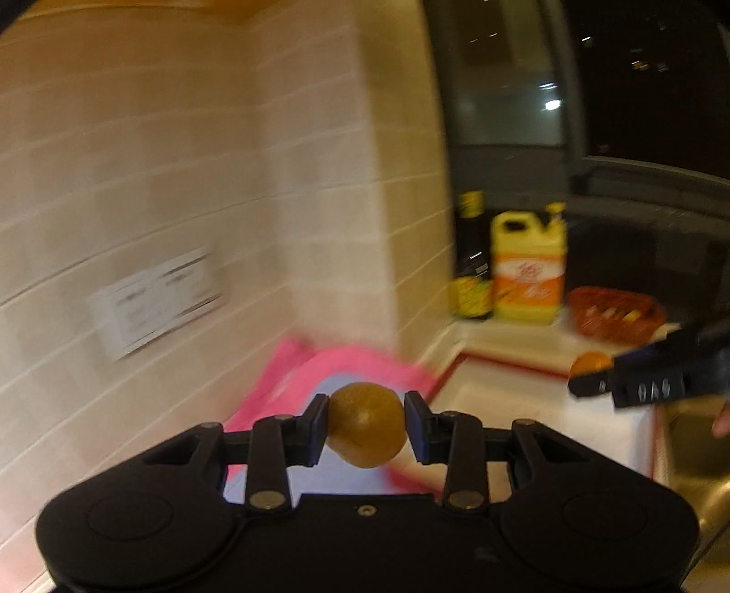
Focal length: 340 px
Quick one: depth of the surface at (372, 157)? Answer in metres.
roughly 0.403 metres
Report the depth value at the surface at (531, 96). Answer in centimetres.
roughly 50.3 centimetres
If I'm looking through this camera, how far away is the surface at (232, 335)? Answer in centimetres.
roughly 48.5 centimetres
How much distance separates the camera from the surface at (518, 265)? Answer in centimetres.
roughly 61.4 centimetres
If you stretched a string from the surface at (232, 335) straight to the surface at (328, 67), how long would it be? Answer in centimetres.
roughly 41.3 centimetres
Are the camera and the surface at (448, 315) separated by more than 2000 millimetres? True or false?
false
